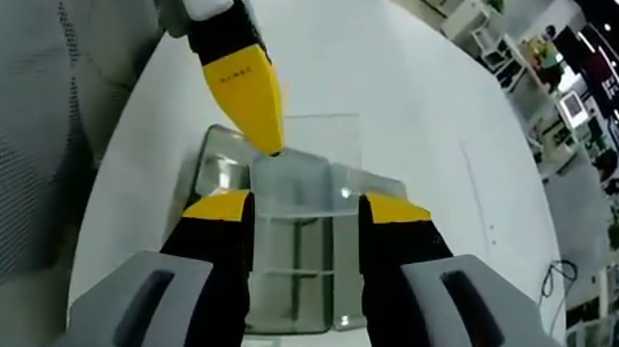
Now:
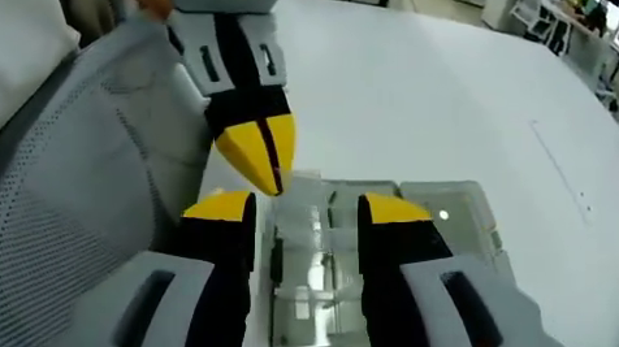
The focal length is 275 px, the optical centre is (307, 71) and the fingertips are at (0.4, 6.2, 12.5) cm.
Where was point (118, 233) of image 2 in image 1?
[28, 144]
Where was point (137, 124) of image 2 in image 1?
[76, 25]
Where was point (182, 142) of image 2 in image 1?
[117, 58]
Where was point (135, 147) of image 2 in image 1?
[68, 52]
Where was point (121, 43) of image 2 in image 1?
out of view
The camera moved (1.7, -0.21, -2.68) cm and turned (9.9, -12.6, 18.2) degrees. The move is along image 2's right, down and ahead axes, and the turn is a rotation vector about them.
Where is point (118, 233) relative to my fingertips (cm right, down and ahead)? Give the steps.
Match in image 1: (28, 144)
Lens distortion: too large to triangulate
Depth by eye ≈ 17.6 cm
Right of the camera ≈ -17.4 cm
Down from the camera ≈ 14.9 cm
From the fingertips = (right, down, depth) − fingertips = (-17.4, 14.9, 17.6) − (0.4, 6.2, 12.5) = (-17.8, 8.7, 5.1) cm
Between the fingers? no
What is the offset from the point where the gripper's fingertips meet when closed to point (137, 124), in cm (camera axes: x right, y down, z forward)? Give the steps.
Match in image 1: (76, 25)
Lens distortion: too large to triangulate
Depth by eye ≈ 23.6 cm
Right of the camera ≈ -17.2 cm
Down from the camera ≈ 5.3 cm
From the fingertips = (right, down, depth) − fingertips = (-17.2, 5.3, 23.6) − (0.4, 6.2, 12.5) = (-17.6, -0.9, 11.1) cm
Between the fingers? no
